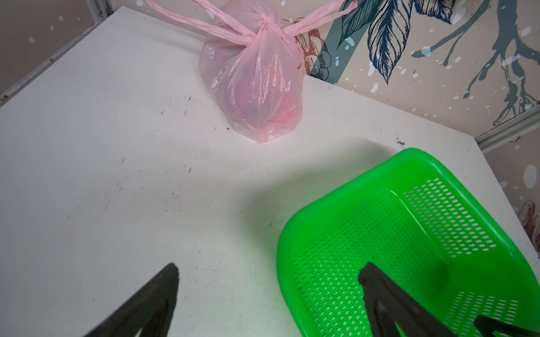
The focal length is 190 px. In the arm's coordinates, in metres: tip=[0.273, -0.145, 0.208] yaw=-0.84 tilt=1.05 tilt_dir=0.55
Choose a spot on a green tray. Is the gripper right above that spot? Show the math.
Green tray: at (291, 234)
Where the gripper would land: (224, 283)
Gap right in the image: about 0.059 m
Gap up in the image: about 0.044 m
Image right, in the arm's axes = (cos(yaw), sin(yaw)) = (cos(-0.84), sin(-0.84)) = (0.667, -0.745)
Image up, in the arm's axes = (-sin(yaw), cos(yaw)) = (0.745, 0.667)
Move = gap right * image right + gap up * image up = 0.059 * (0.667, -0.745) + 0.044 * (0.745, 0.667) = (0.072, -0.015) m
Goal = tip + move = (0.273, -0.145) + (0.072, -0.015) = (0.345, -0.160) m
Distance to move = sqrt(0.072^2 + (-0.015)^2) = 0.074 m
Lined up (within 0.02 m)? 0.074 >= 0.02, so no
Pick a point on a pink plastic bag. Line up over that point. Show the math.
Pink plastic bag: at (257, 84)
Where the gripper would land: (224, 283)
Gap right in the image: about 0.011 m
Gap up in the image: about 0.264 m
Image right, in the arm's axes = (cos(yaw), sin(yaw)) = (cos(-0.84), sin(-0.84)) = (0.667, -0.745)
Image up, in the arm's axes = (-sin(yaw), cos(yaw)) = (0.745, 0.667)
Move = gap right * image right + gap up * image up = 0.011 * (0.667, -0.745) + 0.264 * (0.745, 0.667) = (0.204, 0.168) m
Goal = tip + move = (0.273, -0.145) + (0.204, 0.168) = (0.477, 0.023) m
Distance to move = sqrt(0.204^2 + 0.168^2) = 0.264 m
Already lined up (within 0.02 m)? 0.264 >= 0.02, so no
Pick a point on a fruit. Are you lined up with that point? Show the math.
Fruit: at (248, 105)
Where the gripper would land: (224, 283)
Gap right in the image: about 0.002 m
Gap up in the image: about 0.244 m
Image right, in the arm's axes = (cos(yaw), sin(yaw)) = (cos(-0.84), sin(-0.84)) = (0.667, -0.745)
Image up, in the arm's axes = (-sin(yaw), cos(yaw)) = (0.745, 0.667)
Move = gap right * image right + gap up * image up = 0.002 * (0.667, -0.745) + 0.244 * (0.745, 0.667) = (0.183, 0.161) m
Goal = tip + move = (0.273, -0.145) + (0.183, 0.161) = (0.456, 0.016) m
Distance to move = sqrt(0.183^2 + 0.161^2) = 0.244 m
Lined up (within 0.02 m)? 0.244 >= 0.02, so no
